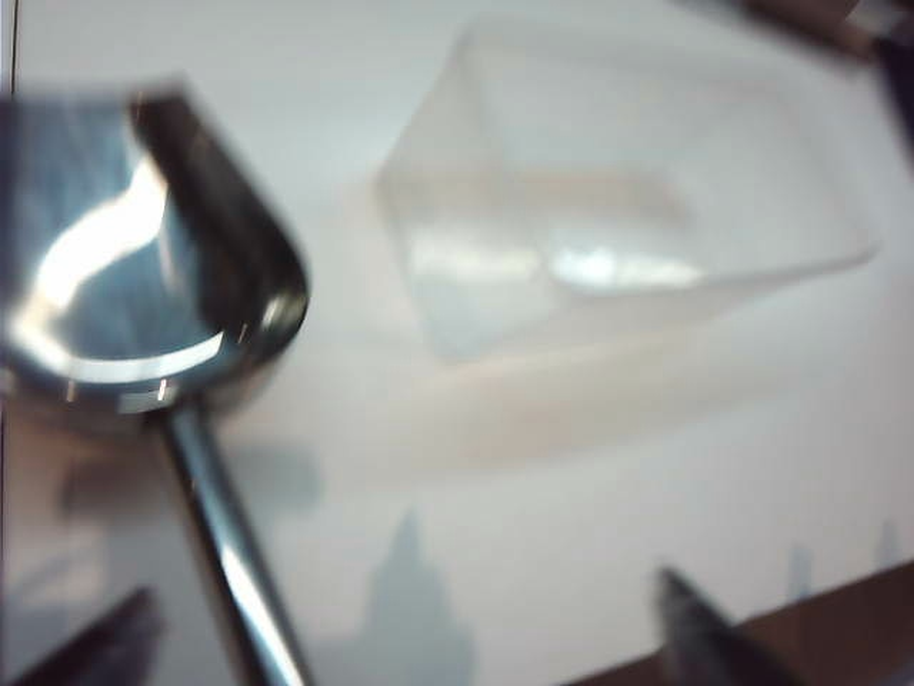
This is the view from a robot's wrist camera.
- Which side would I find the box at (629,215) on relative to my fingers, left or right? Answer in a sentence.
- In the photo, the box at (629,215) is found to the right of the gripper.
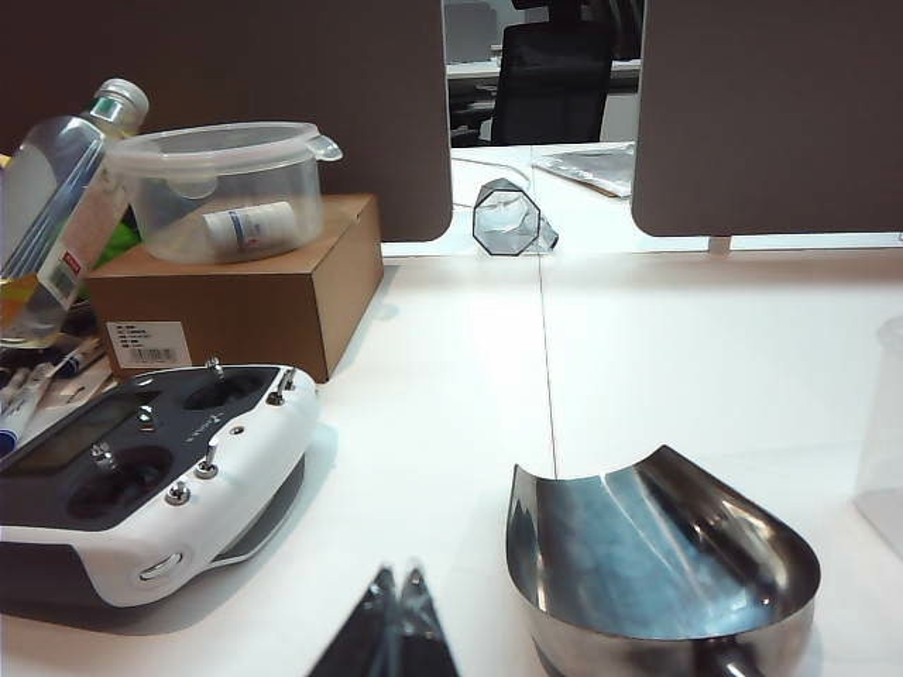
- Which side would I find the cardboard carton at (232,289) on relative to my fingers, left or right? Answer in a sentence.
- In the photo, the cardboard carton is found to the left of the gripper.
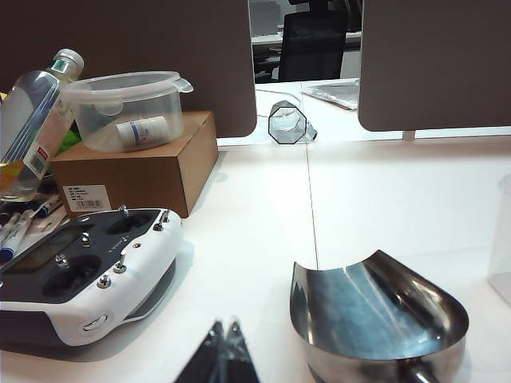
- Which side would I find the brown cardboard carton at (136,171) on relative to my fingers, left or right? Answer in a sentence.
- In the photo, the brown cardboard carton at (136,171) is found to the left of the gripper.
